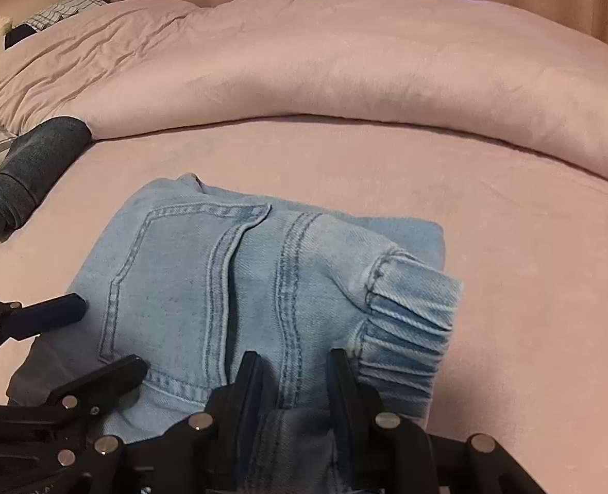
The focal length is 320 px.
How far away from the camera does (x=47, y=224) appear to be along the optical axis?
0.289 m

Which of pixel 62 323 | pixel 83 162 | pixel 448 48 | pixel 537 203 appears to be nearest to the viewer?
pixel 62 323

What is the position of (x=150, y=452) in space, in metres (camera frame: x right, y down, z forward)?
(-0.038, 0.050, 0.059)

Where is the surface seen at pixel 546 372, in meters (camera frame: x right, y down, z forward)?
(0.123, 0.059, 0.115)

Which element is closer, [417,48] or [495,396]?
[495,396]

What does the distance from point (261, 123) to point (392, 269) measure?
26.8cm

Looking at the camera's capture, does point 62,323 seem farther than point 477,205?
No

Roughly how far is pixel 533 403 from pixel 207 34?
2.868 feet

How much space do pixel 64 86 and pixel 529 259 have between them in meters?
0.888

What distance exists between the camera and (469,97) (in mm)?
225

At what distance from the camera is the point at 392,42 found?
25.7 centimetres

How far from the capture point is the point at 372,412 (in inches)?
3.04

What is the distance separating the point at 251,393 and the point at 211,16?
0.995 m

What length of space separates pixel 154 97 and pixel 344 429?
0.414 meters

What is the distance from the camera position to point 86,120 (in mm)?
396

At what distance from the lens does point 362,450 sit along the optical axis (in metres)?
0.064

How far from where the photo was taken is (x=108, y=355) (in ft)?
0.445

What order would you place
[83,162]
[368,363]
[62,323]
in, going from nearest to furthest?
1. [368,363]
2. [62,323]
3. [83,162]

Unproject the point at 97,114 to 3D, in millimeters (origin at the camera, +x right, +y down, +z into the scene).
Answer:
(-318, -217, 387)

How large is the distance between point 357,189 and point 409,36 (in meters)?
0.230

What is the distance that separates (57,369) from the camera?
125 mm

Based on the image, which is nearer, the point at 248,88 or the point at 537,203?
the point at 537,203

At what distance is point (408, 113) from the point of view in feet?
0.849
